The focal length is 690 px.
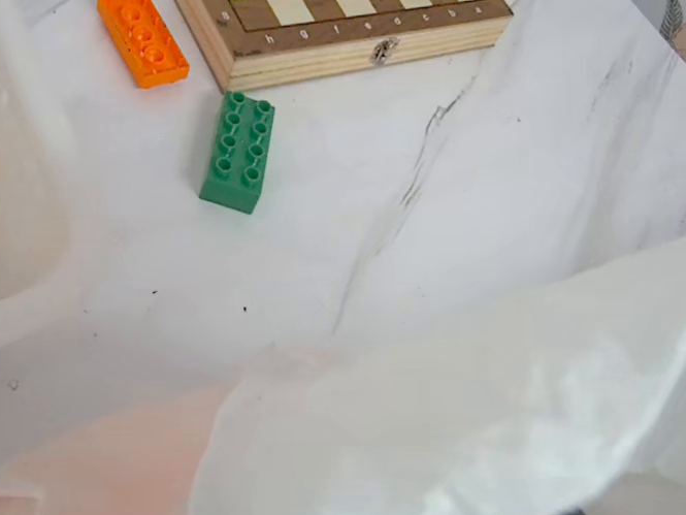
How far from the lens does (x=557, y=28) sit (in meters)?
0.608

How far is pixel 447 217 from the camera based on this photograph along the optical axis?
455 millimetres

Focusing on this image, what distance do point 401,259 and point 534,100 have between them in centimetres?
20.1

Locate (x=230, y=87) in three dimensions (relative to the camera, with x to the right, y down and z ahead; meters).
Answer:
(-0.071, -0.097, 0.418)

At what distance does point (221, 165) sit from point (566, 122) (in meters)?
0.297

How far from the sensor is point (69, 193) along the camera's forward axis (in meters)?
0.238

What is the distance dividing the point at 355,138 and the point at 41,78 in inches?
9.24

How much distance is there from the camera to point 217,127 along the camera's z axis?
0.400 metres

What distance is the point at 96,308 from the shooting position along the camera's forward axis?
0.329m

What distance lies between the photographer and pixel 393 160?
0.458 meters

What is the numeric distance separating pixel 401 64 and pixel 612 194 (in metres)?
0.176

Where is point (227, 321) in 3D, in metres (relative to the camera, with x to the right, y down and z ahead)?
(-0.062, 0.031, 0.356)

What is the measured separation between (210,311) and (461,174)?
0.207 metres

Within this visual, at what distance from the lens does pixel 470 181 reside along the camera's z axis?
0.479m

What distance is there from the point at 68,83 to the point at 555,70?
38.1 centimetres

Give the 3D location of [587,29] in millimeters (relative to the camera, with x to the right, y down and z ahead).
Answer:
(204, -183, 625)

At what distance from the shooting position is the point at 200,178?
0.391 metres

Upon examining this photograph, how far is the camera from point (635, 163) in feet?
1.838
